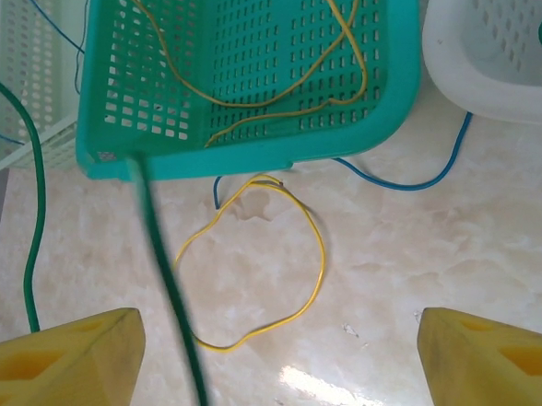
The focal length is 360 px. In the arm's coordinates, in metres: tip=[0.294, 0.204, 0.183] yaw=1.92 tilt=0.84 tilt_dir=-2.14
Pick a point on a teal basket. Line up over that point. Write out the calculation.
Teal basket: at (245, 28)
Spot straight below the gripper: (427, 282)
Offset right in the image ≈ -0.148 m
Offset up in the image ≈ 0.232 m
Image right, in the arm's axes = (cos(yaw), sin(yaw)) = (cos(1.92), sin(1.92)) = (-0.342, 0.940)
Image up, in the arm's axes = (-sin(yaw), cos(yaw)) = (-0.940, -0.342)
Move = offset right · image right + offset up · image up = -0.148 · (-0.342, 0.940) + 0.232 · (-0.940, -0.342) = (-0.167, -0.218) m
Target = tip + move = (0.294, 0.204) + (-0.167, -0.218) = (0.127, -0.014) m
Distance to move = √((-0.167)² + (-0.218)²) = 0.275 m
Lined up to begin with (within 0.02 m)? 0.275 ≥ 0.02, so no
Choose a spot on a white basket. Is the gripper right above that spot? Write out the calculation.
White basket: at (487, 60)
Spot straight below the gripper: (427, 282)
Offset right in the image ≈ 0.049 m
Offset up in the image ≈ 0.103 m
Image right, in the arm's axes = (cos(yaw), sin(yaw)) = (cos(1.92), sin(1.92)) = (-0.342, 0.940)
Image up, in the arm's axes = (-sin(yaw), cos(yaw)) = (-0.940, -0.342)
Move = offset right · image right + offset up · image up = 0.049 · (-0.342, 0.940) + 0.103 · (-0.940, -0.342) = (-0.114, 0.011) m
Target = tip + move = (0.294, 0.204) + (-0.114, 0.011) = (0.180, 0.215) m
Distance to move = √((-0.114)² + 0.011²) = 0.115 m
Lined up (within 0.02 m)? 0.115 ≥ 0.02, so no
